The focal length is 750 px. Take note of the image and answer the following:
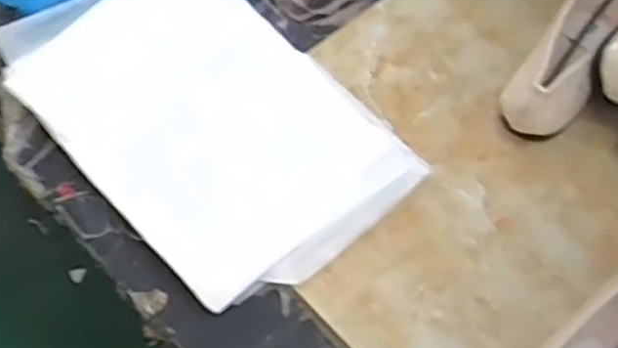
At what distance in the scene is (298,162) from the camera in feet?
2.056

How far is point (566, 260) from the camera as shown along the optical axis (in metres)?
0.573

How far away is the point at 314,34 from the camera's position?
69.9 centimetres

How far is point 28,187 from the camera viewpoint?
0.623m

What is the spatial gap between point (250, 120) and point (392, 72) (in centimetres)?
13.3

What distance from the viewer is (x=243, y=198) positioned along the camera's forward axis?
0.619 m

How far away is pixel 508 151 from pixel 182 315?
293mm

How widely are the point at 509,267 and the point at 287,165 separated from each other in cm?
19.4

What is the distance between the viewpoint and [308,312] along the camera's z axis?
559 millimetres

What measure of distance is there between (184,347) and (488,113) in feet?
1.014

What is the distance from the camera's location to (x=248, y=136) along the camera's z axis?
0.641m

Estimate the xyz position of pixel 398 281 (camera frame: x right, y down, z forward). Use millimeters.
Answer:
(67, 80, 565)

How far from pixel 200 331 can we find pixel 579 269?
28.7 cm

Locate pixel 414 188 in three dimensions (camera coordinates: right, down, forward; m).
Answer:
(0.083, 0.011, 0.602)

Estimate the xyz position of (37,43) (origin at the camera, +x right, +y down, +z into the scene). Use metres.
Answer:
(-0.240, -0.115, 0.656)

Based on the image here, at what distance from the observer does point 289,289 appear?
0.566 meters

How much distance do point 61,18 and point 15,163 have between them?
13.7 cm

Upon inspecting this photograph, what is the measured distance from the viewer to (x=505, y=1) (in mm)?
696
